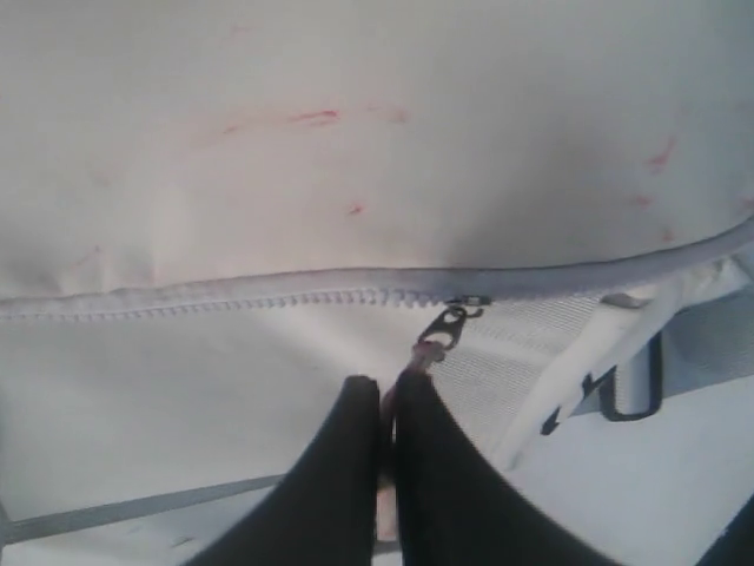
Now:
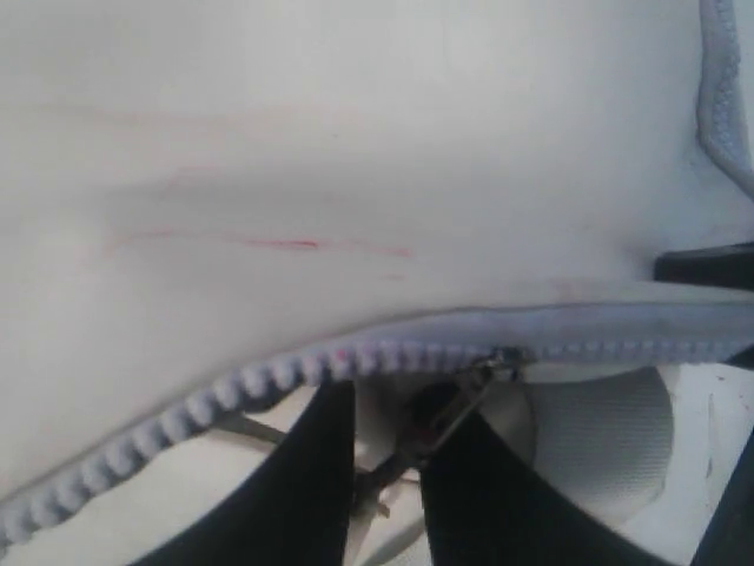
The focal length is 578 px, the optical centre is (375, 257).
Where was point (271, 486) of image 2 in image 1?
on the gripper
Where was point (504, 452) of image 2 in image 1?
on the gripper
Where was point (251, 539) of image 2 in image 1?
on the gripper
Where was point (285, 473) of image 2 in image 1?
on the gripper
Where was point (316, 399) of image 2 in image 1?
on the gripper
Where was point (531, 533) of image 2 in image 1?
on the gripper
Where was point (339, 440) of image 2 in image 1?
on the gripper
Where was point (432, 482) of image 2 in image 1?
on the gripper
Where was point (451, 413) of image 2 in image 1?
on the gripper
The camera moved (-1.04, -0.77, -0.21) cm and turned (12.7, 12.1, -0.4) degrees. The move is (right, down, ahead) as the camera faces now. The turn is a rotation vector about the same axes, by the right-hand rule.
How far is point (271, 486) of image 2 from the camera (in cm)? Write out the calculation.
Same point in image 1: it moves with the camera, so can't triangulate
Depth by eye ~ 7.7 cm
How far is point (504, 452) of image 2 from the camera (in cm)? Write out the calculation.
Same point in image 1: it moves with the camera, so can't triangulate
Depth by eye ~ 8.5 cm
